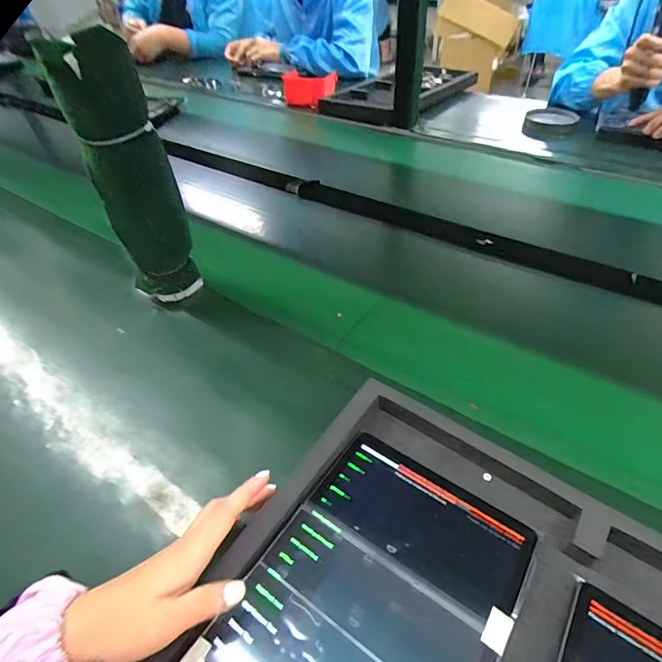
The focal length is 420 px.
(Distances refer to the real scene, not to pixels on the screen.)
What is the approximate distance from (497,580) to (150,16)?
5.622 ft

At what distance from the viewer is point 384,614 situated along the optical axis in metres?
0.292

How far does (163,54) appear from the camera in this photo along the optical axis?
1246 millimetres

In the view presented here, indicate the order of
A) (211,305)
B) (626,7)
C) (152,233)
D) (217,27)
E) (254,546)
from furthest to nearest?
(217,27) → (626,7) → (211,305) → (152,233) → (254,546)

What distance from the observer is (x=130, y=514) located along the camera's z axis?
38.7 centimetres

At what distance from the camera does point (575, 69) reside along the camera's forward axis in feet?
3.024

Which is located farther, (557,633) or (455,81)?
(455,81)

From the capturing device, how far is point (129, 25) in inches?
46.14

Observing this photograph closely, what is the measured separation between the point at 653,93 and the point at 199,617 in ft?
4.041

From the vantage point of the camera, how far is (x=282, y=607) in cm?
29.4

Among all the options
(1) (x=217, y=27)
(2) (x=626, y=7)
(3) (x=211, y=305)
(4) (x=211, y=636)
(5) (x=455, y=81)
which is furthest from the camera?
(1) (x=217, y=27)

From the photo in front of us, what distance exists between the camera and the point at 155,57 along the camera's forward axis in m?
1.219

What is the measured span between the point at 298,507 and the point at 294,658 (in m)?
0.098

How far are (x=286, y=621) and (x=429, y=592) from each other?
0.338ft

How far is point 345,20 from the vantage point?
3.640ft

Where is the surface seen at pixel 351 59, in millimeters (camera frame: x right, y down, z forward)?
(58, -758, 1170)

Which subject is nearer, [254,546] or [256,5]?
[254,546]

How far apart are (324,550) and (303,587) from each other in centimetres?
2.9

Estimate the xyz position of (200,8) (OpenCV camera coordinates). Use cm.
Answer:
(-40.5, -100.4, 130.2)

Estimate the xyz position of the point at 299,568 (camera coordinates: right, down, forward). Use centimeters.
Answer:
(-2.4, 17.7, 31.2)

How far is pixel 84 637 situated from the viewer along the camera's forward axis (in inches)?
10.16

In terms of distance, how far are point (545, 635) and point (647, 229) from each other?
89.5cm

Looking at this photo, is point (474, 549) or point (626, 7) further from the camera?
point (626, 7)
